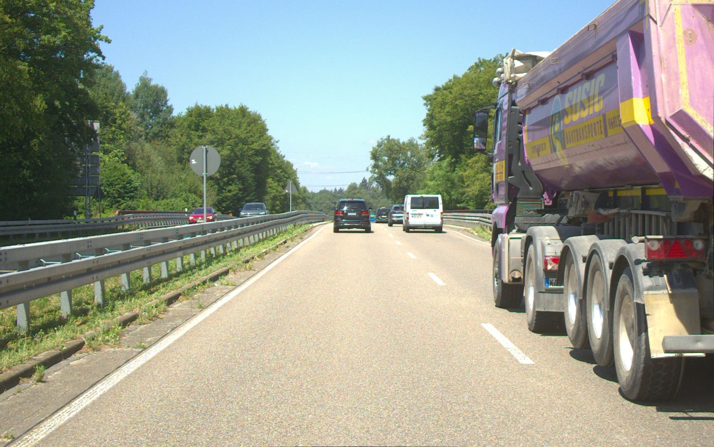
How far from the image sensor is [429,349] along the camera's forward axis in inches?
524

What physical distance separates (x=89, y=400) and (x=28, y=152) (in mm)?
46971

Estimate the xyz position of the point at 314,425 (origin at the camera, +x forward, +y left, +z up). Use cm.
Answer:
(876, 27, -141)

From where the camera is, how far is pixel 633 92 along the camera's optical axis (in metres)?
9.98

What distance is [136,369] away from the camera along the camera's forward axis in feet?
37.9

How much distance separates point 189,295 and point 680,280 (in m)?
12.0

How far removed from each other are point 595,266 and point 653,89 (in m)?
2.56

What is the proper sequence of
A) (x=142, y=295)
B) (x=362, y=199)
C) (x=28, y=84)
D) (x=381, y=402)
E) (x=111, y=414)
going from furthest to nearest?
1. (x=362, y=199)
2. (x=28, y=84)
3. (x=142, y=295)
4. (x=381, y=402)
5. (x=111, y=414)

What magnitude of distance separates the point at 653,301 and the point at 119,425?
3.92 meters

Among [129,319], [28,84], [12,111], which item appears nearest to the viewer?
[129,319]

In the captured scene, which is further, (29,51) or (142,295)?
(29,51)

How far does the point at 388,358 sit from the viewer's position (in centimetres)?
1261

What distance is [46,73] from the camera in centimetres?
5763

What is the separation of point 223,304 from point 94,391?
346 inches

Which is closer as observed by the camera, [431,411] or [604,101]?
[431,411]

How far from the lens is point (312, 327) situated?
51.0 feet

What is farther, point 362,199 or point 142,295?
point 362,199

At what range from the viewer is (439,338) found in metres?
14.4

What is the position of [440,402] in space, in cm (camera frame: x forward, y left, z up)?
(986, -66, -140)

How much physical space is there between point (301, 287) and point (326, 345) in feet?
31.1

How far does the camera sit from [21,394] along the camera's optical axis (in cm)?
996

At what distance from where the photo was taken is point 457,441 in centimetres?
829

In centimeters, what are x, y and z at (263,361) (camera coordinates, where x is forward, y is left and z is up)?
(1233, 89, -137)
